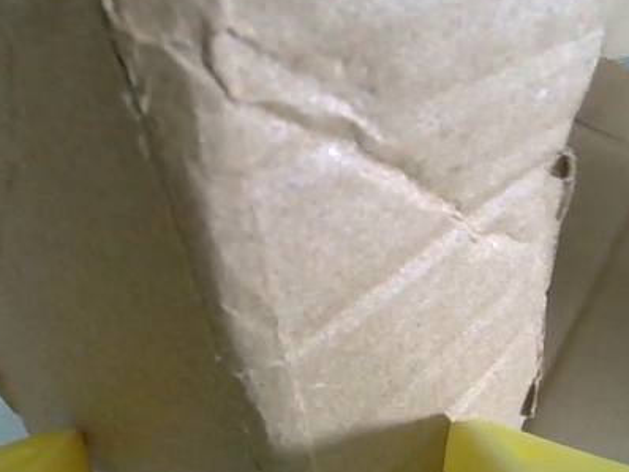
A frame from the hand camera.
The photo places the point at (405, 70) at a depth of 0.061 meters.
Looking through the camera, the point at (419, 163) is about 0.069 meters away.
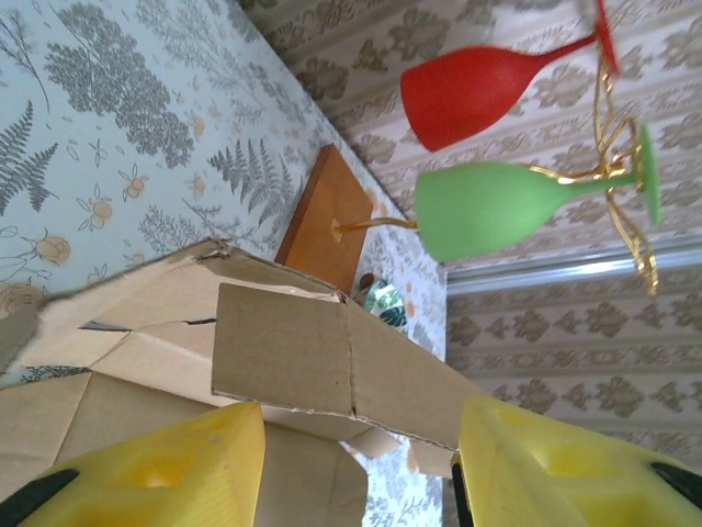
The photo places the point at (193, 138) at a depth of 0.384 meters.
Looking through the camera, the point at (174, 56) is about 0.379 meters away.
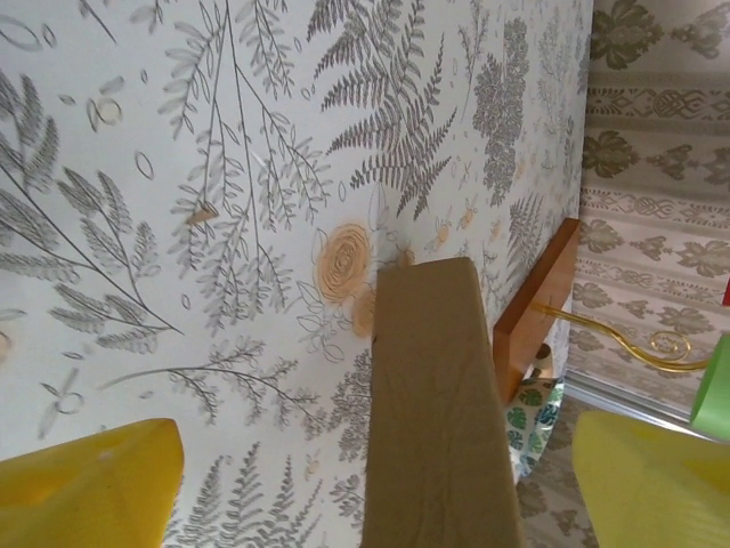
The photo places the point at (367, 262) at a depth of 0.232 meters.
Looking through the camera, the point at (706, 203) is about 0.509 meters away.
